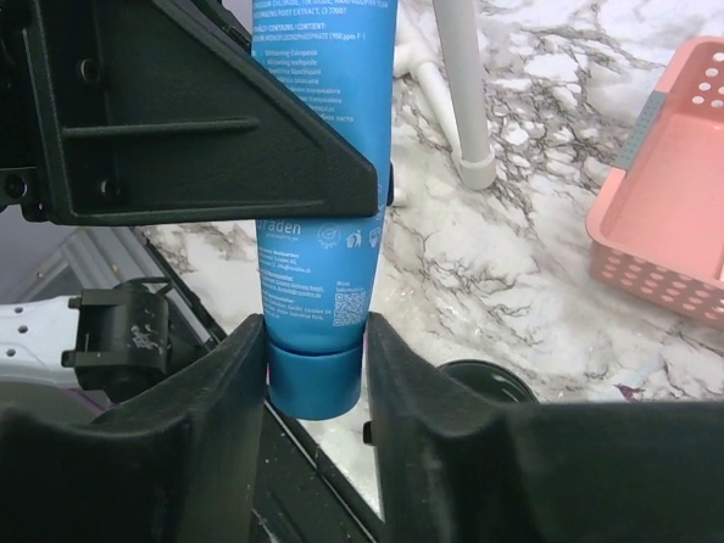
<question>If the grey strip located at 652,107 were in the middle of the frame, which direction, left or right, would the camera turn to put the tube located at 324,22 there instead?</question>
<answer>Left</answer>
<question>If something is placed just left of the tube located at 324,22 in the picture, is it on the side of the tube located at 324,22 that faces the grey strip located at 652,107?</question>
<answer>No</answer>
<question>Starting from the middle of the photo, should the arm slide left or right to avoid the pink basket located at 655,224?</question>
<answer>Left</answer>
